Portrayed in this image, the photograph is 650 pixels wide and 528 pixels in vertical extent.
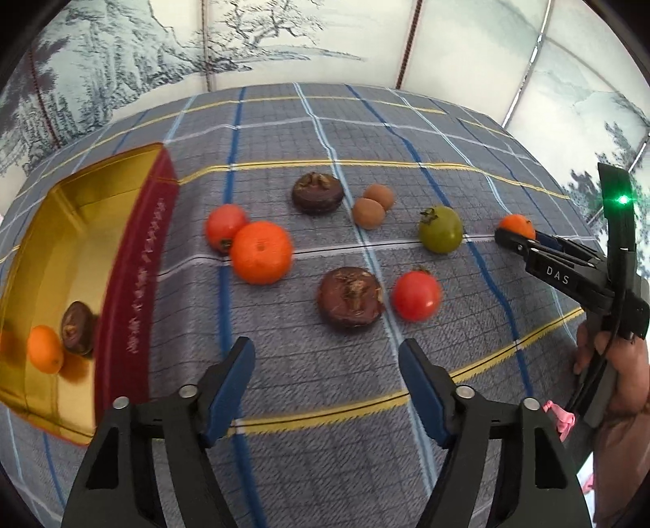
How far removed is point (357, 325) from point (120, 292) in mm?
135

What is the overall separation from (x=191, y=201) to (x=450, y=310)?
23.0cm

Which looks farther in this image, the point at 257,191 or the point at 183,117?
the point at 183,117

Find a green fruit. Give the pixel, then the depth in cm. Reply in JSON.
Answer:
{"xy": [441, 230], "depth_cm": 16.8}

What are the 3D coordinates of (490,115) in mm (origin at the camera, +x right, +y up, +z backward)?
(580, 562, -601)

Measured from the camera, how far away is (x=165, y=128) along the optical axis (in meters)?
0.271

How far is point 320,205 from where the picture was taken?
182 millimetres

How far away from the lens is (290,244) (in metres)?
0.151

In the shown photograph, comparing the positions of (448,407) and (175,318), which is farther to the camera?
(175,318)

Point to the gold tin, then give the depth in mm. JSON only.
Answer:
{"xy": [136, 260], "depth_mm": 123}

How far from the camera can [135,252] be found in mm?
123

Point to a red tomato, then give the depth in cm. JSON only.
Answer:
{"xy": [417, 295], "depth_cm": 13.9}

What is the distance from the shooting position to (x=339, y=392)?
130 mm

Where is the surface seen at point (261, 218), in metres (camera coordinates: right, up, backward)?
(-0.051, 0.044, -0.189)

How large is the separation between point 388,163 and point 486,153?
0.776ft

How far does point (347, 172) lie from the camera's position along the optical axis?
23.2cm

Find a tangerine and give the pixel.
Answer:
[45,348]

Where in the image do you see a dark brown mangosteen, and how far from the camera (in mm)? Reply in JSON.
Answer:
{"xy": [350, 297], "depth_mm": 138}

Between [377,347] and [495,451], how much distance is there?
0.406ft

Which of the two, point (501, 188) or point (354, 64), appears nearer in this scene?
point (501, 188)

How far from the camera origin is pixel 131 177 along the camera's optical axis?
18.2cm

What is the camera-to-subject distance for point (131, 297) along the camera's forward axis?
114 mm
